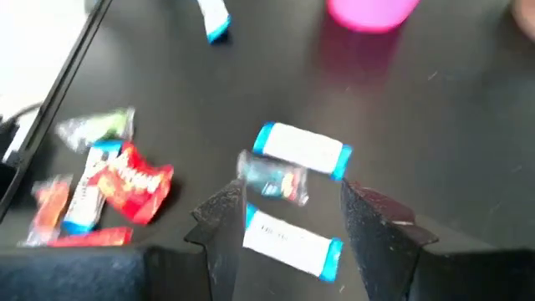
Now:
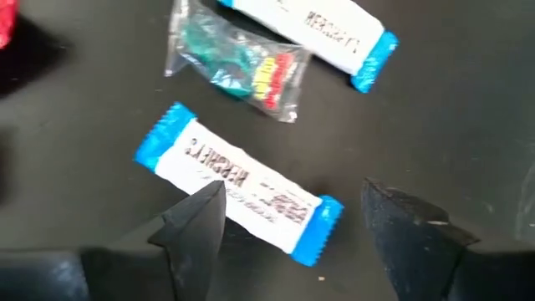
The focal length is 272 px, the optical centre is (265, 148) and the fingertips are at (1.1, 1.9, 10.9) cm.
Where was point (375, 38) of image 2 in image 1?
[339, 151]
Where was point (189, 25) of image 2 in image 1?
[247, 166]
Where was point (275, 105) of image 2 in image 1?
[295, 196]
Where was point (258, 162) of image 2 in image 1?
[293, 226]
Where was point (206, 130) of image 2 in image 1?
[265, 216]
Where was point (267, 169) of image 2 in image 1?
[299, 229]
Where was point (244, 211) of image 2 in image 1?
[292, 255]
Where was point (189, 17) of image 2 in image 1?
[247, 162]
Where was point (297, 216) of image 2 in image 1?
[319, 252]
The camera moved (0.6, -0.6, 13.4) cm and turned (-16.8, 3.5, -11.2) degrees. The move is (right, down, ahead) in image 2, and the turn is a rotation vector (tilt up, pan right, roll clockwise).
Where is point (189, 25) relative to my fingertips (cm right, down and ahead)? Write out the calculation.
In image 1: (247, 166)
Lens distortion: small
With the camera's turn undone = (247, 166) rotated by (16.8, -3.5, 11.2) degrees = (234, 80)
Shift in y = 80 - 25 = 55 px
Pixels from centre = 80 - 148 = -68 px
Depth = (focal length * move down - pixels from centre * move ahead) / shift = (272 * (-0.6) - (-68) * 13.4) / 55 = (-163.2 - (-911.2)) / 55 = 748 / 55 = 13.6 cm
Right of the camera = (x - centre x) * depth / focal length = (189 - 265) * 13.6 / 272 = -3.8 cm
Down from the camera = (y - centre y) * depth / focal length = (25 - 148) * 13.6 / 272 = -6.1 cm
Offset = (right, down, depth) - fingertips = (-3.8, -6.1, 13.6) - (1.1, 1.9, 10.9) = (-4.9, -8.0, 2.7) cm
Would closing now pinch that exact spot? no
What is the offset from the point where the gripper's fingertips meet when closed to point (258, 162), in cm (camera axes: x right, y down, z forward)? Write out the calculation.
In image 1: (293, 226)
Lens distortion: small, but the shift is too small to rely on once the turn is undone
Depth ≈ 12.7 cm
Right of the camera = (x - centre x) * depth / focal length = (258 - 265) * 12.7 / 272 = -0.3 cm
Down from the camera = (y - centre y) * depth / focal length = (162 - 148) * 12.7 / 272 = 0.7 cm
Offset = (right, down, depth) - fingertips = (-0.3, 0.7, 12.7) - (1.1, 1.9, 10.9) = (-1.4, -1.2, 1.8) cm
Would closing now pinch that exact spot? no
